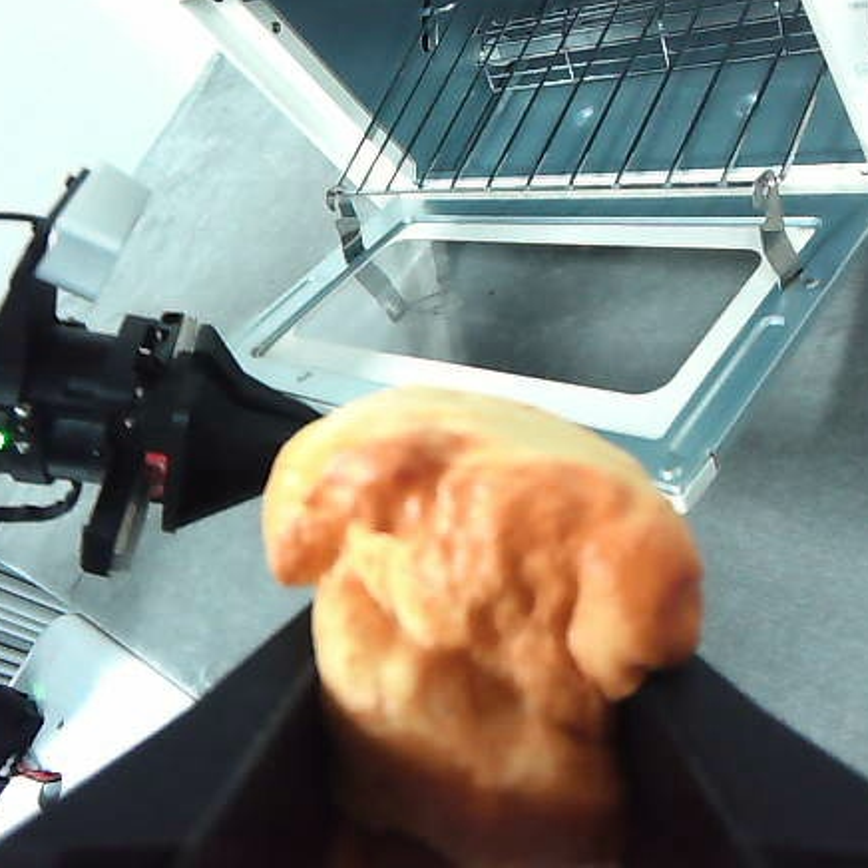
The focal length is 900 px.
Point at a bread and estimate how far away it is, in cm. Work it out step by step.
Position in the image: (480, 592)
Endpoints: (384, 825), (539, 411)
Apparent size = sqrt((539 - 384)^2 + (825 - 411)^2) = 442 px
Actual size ≈ 4.5 cm
Distance from the camera = focal length * actual size / apparent size = 900 * 4.5 / 442 = 9.2 cm
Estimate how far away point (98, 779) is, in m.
0.075
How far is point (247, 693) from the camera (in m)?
0.087
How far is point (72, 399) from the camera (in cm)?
32.9
